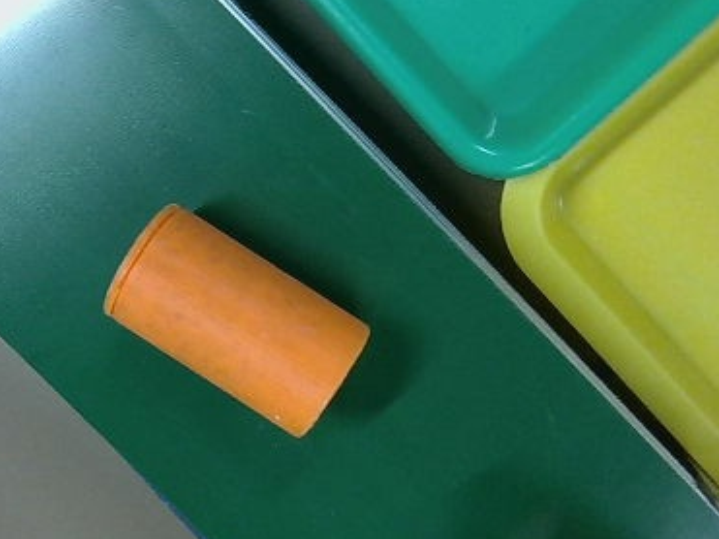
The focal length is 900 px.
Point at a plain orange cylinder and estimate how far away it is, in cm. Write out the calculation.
Pixel: (223, 311)
Edge pixels: (130, 252), (337, 385)
Apparent size = √((337 − 130)² + (385 − 252)²) = 246 px
Physical size ≈ 8.1 cm
Depth = focal length × physical size / apparent size = 900 × 8.1 / 246 = 29.6 cm
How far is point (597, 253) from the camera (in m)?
0.344
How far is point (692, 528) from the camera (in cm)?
32.1
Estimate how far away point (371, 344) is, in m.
0.321
